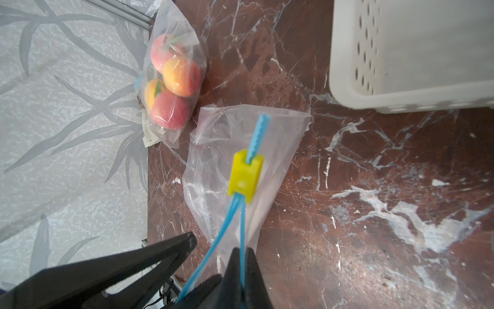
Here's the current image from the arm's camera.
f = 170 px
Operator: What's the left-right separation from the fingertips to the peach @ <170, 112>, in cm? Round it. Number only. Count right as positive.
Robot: -14
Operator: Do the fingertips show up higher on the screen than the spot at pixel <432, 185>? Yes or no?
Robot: no
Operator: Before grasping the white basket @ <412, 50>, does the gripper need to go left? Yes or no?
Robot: no
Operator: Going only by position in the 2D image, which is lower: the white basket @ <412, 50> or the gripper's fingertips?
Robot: the gripper's fingertips
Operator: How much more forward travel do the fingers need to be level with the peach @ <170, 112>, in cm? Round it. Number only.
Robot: 27
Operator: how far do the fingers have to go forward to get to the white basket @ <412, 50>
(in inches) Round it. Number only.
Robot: 4
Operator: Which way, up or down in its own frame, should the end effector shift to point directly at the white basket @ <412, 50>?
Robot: up
